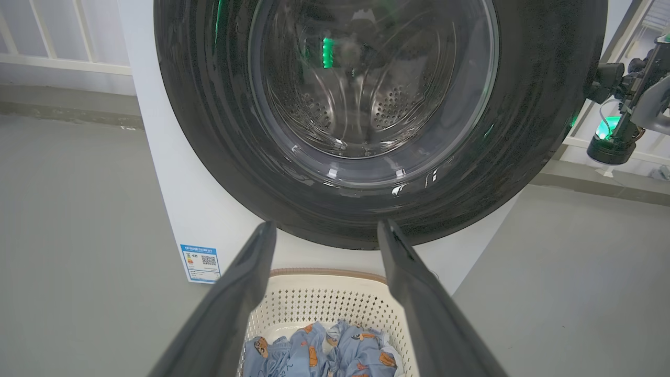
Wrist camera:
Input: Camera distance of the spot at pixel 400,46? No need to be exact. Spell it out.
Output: Thirty-four centimetres
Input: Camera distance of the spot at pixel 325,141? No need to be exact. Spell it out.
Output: Forty centimetres
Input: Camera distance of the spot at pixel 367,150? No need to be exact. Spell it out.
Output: Forty-two centimetres
